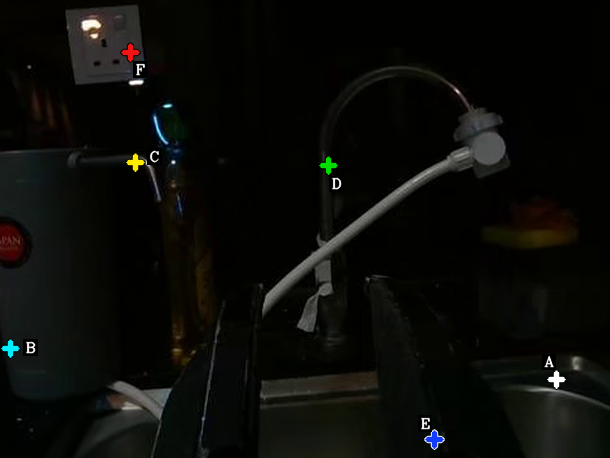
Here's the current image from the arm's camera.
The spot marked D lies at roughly 51.6 centimetres from the camera.
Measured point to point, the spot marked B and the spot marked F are 32.7 centimetres apart.
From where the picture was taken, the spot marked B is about 46.2 centimetres away.
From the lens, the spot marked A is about 51.1 centimetres away.
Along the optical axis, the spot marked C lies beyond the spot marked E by 35.2 centimetres.
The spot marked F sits 54.4 centimetres from the camera.
